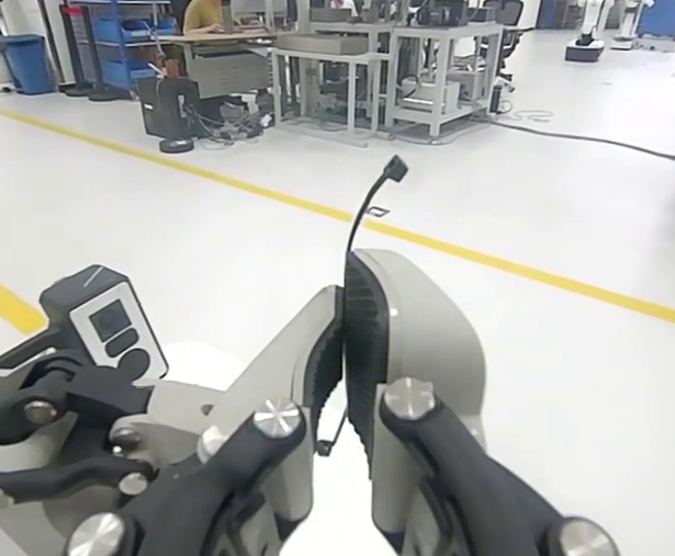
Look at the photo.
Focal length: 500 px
Of the surface at (475, 174) and the surface at (627, 464), the one in front from the camera's view is the surface at (627, 464).
From the camera's viewpoint, the closer of the surface at (589, 179) and the surface at (227, 236) is the surface at (227, 236).
The z-distance from the camera to the surface at (566, 445) is 1.34 m.
